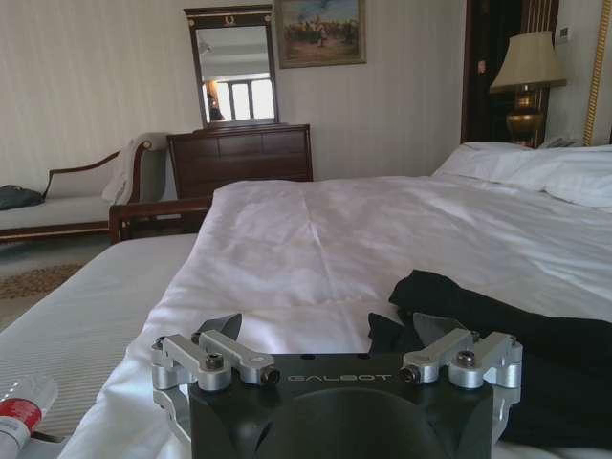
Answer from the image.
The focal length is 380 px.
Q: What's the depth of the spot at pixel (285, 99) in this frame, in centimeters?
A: 333.1 centimeters
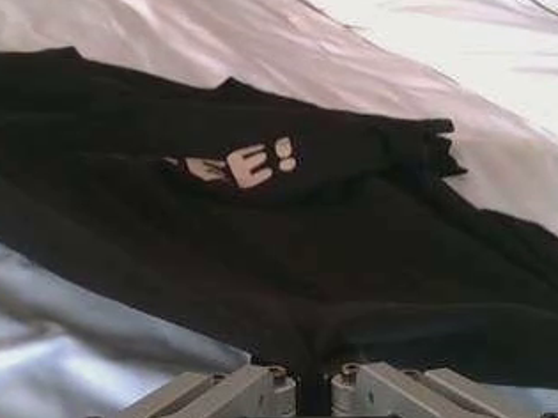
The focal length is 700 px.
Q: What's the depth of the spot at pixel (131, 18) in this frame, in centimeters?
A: 88.3 centimeters
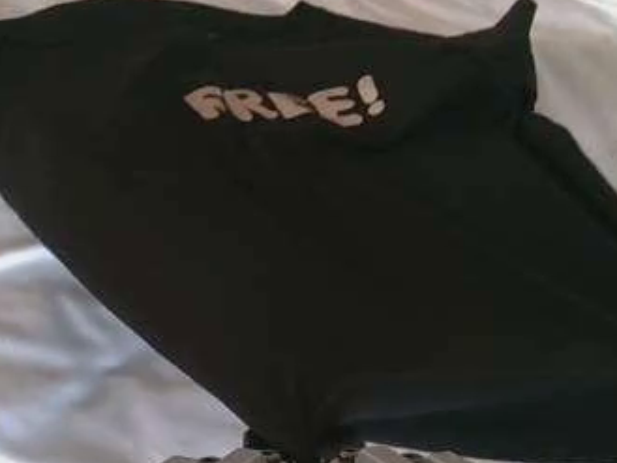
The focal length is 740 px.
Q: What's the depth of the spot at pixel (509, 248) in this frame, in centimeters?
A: 48.8 centimeters
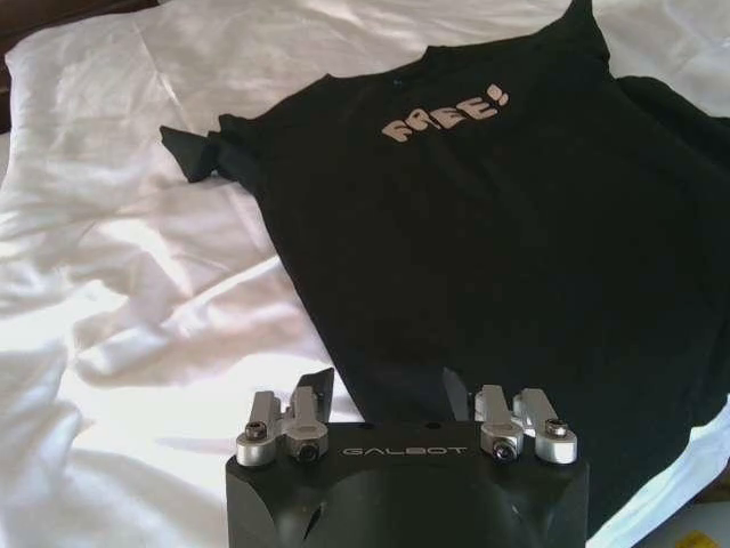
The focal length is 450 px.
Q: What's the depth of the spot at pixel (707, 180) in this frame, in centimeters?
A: 39.8 centimeters
